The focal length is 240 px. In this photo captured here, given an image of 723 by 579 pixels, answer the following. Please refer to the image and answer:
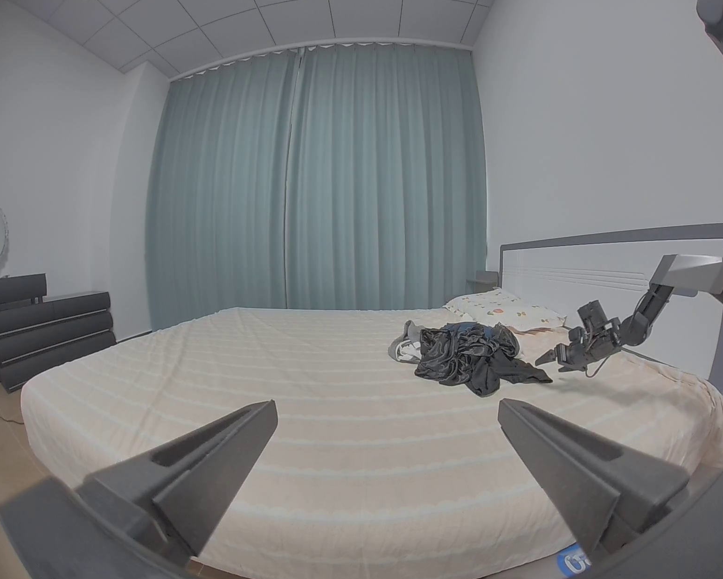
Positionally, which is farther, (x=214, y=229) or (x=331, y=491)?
(x=214, y=229)

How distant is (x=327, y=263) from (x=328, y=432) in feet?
5.326

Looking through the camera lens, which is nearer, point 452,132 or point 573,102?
point 573,102

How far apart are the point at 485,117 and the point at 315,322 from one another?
84.54 inches

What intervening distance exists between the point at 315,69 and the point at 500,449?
283.9cm

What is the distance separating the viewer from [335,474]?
33.0 cm

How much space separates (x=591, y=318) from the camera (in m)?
0.379

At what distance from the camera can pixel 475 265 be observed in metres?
1.927

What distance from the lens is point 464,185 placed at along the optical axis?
6.023ft

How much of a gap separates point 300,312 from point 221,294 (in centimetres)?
99.6

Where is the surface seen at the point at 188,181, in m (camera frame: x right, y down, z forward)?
(-1.689, -1.020, 1.955)

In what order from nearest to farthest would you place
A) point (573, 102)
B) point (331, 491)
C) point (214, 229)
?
point (331, 491), point (573, 102), point (214, 229)

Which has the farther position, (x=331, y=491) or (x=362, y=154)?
(x=362, y=154)

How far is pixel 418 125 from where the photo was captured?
179.0 cm

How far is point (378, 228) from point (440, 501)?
1.832 metres

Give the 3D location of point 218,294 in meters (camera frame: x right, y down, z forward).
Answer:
(-1.318, 0.052, 2.060)

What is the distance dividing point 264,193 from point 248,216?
24.2cm

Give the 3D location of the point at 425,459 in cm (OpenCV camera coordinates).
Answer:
(10.4, 29.1, 35.1)

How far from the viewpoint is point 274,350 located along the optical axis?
0.874m

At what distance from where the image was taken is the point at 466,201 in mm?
1854

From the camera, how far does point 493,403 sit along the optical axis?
487mm

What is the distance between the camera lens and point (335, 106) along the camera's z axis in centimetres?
180.7

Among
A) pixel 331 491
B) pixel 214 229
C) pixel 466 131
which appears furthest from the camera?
pixel 214 229
